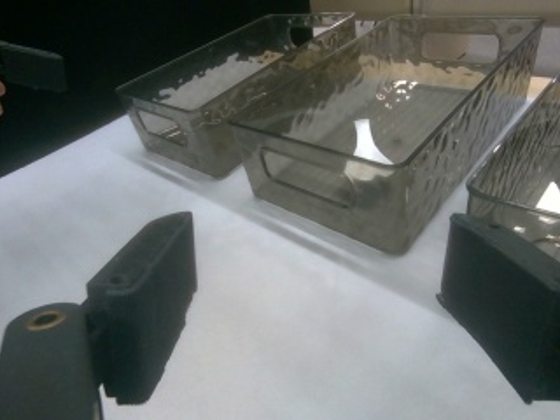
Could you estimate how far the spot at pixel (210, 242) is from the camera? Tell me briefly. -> Around 0.311 meters.
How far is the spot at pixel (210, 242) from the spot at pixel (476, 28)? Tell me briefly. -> It comes to 0.331 meters.
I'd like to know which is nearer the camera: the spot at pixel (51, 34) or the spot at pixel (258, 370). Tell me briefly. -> The spot at pixel (258, 370), I think.
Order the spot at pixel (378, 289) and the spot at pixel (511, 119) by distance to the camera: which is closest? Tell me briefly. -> Pretty sure it's the spot at pixel (378, 289).
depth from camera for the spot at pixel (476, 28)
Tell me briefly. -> It's roughly 0.373 meters from the lens.
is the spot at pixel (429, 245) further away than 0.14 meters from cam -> Yes.
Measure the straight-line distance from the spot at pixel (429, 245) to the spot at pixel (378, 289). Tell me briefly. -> Roughly 0.051 meters.
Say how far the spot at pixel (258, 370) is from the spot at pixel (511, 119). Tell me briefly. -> Approximately 0.321 meters.
